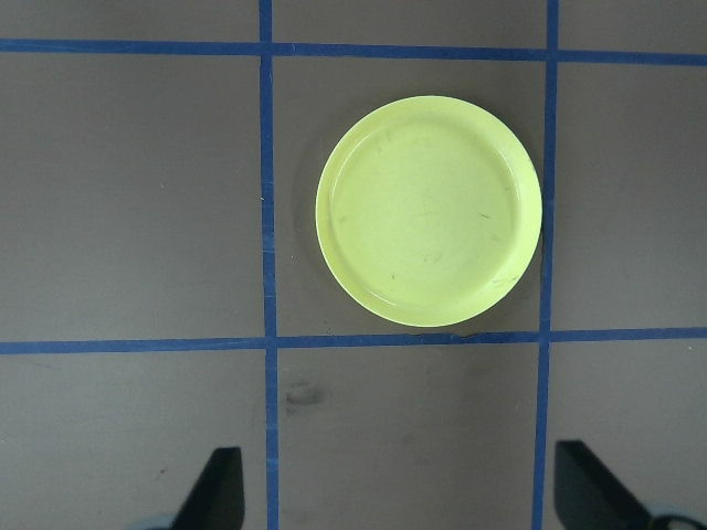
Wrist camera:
What distance is there between pixel (461, 262) and the yellow plate at (430, 210)?
=> around 52 millimetres
I want to know how far the yellow plate at (430, 210) is from the camera.
=> around 430 millimetres
Depth reading at pixel (318, 264)?
=> around 429 millimetres
is pixel (303, 257) further away than 1000 millimetres from cam
Reply YES or NO.
=> NO
How far away from the viewer does pixel (616, 145) sit?
=> around 441 millimetres
What's the distance to pixel (579, 364) from the camera position?
=> around 458 millimetres
What's the depth to pixel (646, 338)?
=> around 461 millimetres
What's the camera depth reading for pixel (461, 262)?
=> around 436 millimetres
